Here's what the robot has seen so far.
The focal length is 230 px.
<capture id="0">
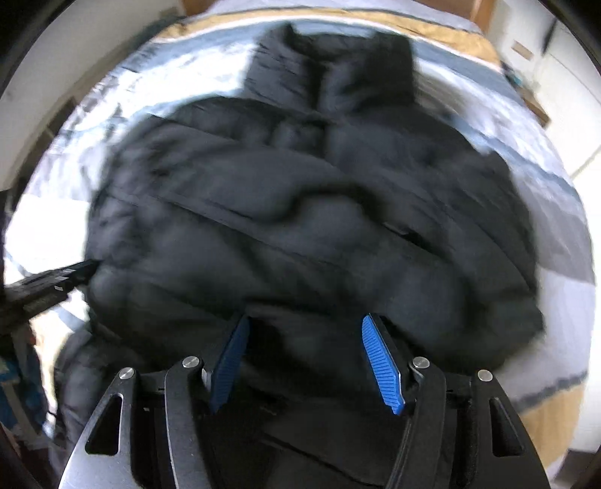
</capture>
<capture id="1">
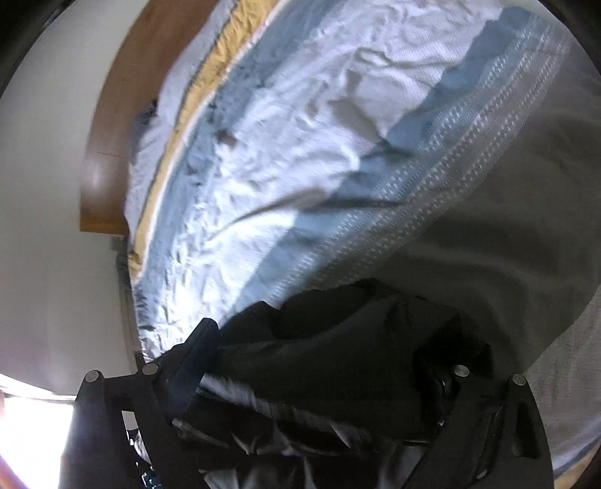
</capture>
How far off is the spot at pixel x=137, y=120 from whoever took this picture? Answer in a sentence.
In camera coordinates, the spot at pixel x=137, y=120 has a depth of 80.6 centimeters.
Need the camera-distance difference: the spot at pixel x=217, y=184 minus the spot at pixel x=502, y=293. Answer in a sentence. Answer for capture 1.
The distance from the camera to the spot at pixel x=217, y=184 exceeds that to the spot at pixel x=502, y=293 by 32.1 centimeters.
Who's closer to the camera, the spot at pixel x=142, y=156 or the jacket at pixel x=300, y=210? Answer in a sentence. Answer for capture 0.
Between the spot at pixel x=142, y=156 and the jacket at pixel x=300, y=210, the lens is nearest to the jacket at pixel x=300, y=210.
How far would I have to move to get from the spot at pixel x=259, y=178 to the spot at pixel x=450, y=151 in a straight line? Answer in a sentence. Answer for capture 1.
Taking depth into account, the spot at pixel x=259, y=178 and the spot at pixel x=450, y=151 are 27.2 centimeters apart.
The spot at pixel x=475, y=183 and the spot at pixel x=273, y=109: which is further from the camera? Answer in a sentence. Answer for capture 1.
As for the spot at pixel x=475, y=183 and the spot at pixel x=273, y=109, the farther away is the spot at pixel x=273, y=109.
